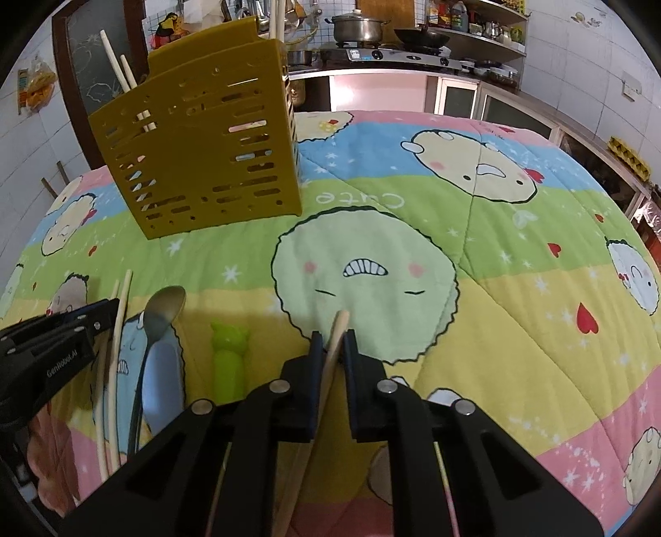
[request] From the camera's point of view, is the point at [547, 221] or the cartoon-print quilt @ [516, 289] farther away?
[reply] The more distant is the point at [547, 221].
[request] The cartoon-print quilt @ [516, 289] from the point at [547, 221], distance?
[reply] That's roughly 100 mm.
[request] I'm trying to figure out if the point at [155, 165] or the point at [495, 356] is closer to the camera. Which?
[reply] Looks like the point at [495, 356].
[request] Distance between the point at [495, 356] and the point at [330, 117] please
[reply] roughly 332 mm
[request] If you measured straight from the point at [155, 165] to the point at [148, 205] with a ruler, what would you get?
[reply] Around 42 mm, point to point.
[request] Which object, the point at [326, 484] or the point at [148, 205], has more distance to the camera?
[reply] The point at [148, 205] is deeper.
[request] How far away from the viewer does the point at [330, 117] sit?
[reply] Roughly 304 mm.
[request] Depth of the point at [132, 387] from the viewer?
[reply] The camera is 107 mm from the point at [132, 387].
